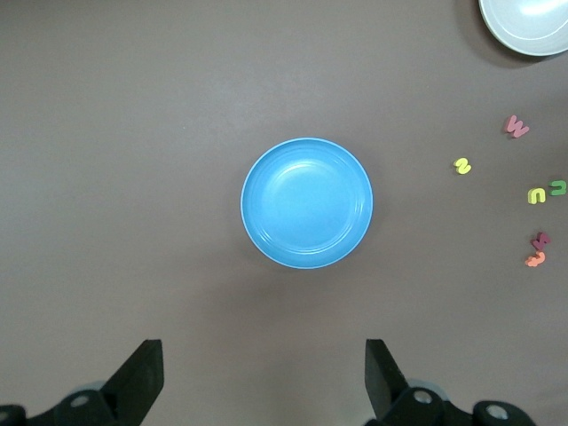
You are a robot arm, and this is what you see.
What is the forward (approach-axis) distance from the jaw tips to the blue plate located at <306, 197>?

37.2 cm ahead.

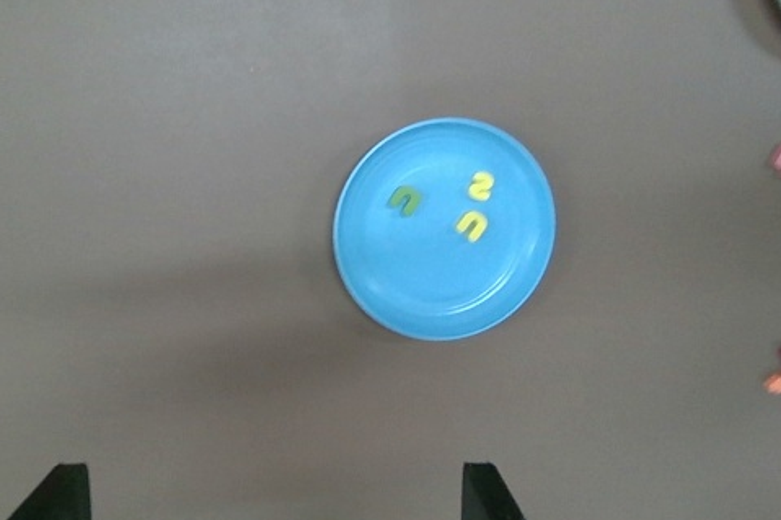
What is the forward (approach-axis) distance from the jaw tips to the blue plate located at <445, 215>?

41.4 cm ahead.

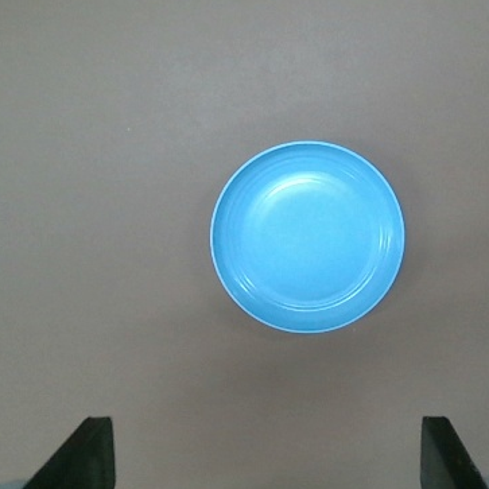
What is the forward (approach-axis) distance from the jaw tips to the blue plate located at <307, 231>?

38.8 cm ahead.

